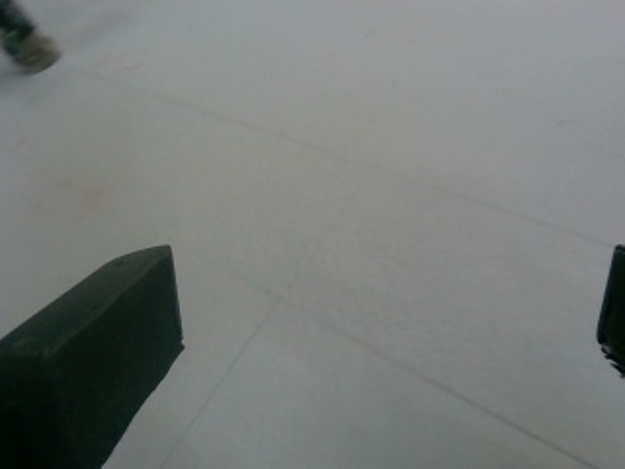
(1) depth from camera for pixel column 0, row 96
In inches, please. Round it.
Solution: around 15 inches
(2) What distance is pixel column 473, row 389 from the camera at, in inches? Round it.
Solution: around 6 inches
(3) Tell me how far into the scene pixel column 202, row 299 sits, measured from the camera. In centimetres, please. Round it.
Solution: around 22 centimetres
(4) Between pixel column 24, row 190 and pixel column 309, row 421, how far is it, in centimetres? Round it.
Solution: around 26 centimetres
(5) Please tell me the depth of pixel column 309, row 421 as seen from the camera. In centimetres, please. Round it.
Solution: around 17 centimetres
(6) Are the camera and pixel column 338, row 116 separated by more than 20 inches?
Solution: nope
